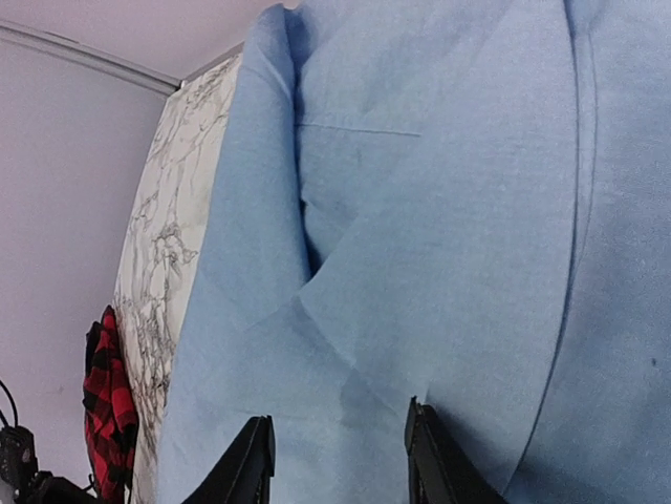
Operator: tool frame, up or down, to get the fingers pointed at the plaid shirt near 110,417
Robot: down
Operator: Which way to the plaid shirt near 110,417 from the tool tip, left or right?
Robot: left
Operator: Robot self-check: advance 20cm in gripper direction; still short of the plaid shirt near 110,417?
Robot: no
